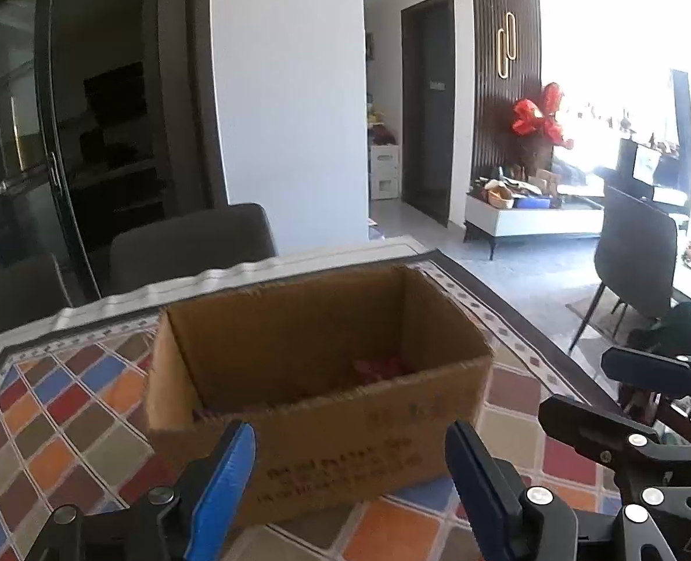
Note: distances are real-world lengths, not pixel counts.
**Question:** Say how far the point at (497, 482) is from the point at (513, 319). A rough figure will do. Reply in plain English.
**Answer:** My estimate is 0.49m.

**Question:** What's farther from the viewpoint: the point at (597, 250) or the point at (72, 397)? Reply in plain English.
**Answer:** The point at (597, 250).

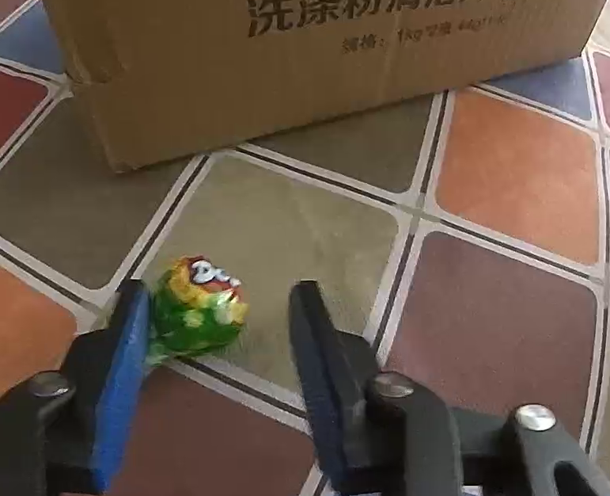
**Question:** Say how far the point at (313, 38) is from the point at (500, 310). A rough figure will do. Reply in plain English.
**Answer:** My estimate is 0.10m.

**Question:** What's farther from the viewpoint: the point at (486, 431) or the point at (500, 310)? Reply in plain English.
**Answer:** The point at (500, 310).

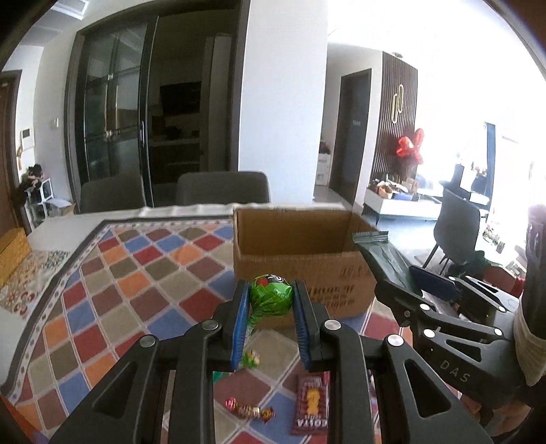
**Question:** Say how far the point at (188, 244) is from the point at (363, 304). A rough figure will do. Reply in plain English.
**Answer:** My estimate is 0.43m.

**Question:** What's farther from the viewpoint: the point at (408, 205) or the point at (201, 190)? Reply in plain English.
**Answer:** The point at (408, 205).

